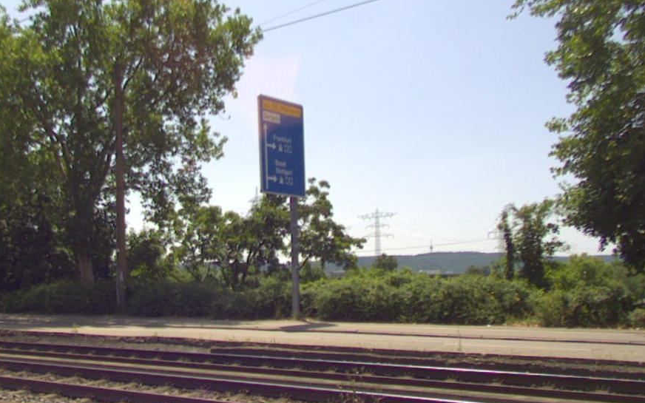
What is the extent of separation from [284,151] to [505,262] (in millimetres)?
10110

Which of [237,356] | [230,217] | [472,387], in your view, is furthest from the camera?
[230,217]

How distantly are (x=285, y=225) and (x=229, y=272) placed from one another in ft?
13.9

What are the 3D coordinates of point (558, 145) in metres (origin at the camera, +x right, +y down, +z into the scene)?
(7.80, -1.78, 27.14)

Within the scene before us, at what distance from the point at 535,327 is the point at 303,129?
10.8m

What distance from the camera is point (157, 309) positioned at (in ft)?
99.8

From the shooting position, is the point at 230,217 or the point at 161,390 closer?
the point at 161,390

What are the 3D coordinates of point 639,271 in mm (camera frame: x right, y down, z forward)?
(10252, 2318, 26617)

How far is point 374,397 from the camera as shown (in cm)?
923

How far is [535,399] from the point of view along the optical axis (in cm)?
869

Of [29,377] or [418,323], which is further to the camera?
[418,323]

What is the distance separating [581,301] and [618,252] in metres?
6.83

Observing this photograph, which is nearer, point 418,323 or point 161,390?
point 161,390

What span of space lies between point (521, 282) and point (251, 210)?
13868mm

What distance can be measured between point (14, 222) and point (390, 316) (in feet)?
67.4

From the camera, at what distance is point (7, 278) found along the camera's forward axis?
37767 millimetres

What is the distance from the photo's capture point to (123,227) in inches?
1278

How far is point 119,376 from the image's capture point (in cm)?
1092

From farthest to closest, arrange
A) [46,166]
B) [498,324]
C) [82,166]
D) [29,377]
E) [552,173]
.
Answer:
[46,166]
[82,166]
[552,173]
[498,324]
[29,377]

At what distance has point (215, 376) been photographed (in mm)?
11539

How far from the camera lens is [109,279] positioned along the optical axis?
3848cm

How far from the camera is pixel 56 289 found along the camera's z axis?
1490 inches

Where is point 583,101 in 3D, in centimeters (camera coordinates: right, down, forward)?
(887, -329, 2824)
